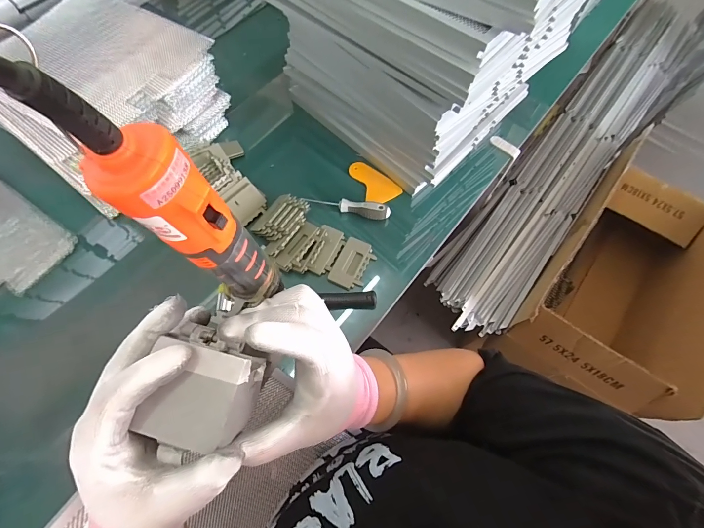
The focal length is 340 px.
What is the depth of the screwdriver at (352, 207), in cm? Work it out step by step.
Opposite edges: (301, 198), (390, 214)
Real span across the view ≈ 15.7 cm
Span in the image = √((390 - 301)² + (214 - 198)²) = 90 px
Distance from the camera = focal length · real span / span in the image = 340 · 15.7 / 90 = 59.3 cm
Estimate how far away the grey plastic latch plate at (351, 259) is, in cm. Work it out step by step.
Opposite edges: (364, 241), (340, 286)
Real span across the view ≈ 8.3 cm
Span in the image = √((364 - 340)² + (286 - 241)²) = 51 px
Distance from the camera = focal length · real span / span in the image = 340 · 8.3 / 51 = 55.3 cm
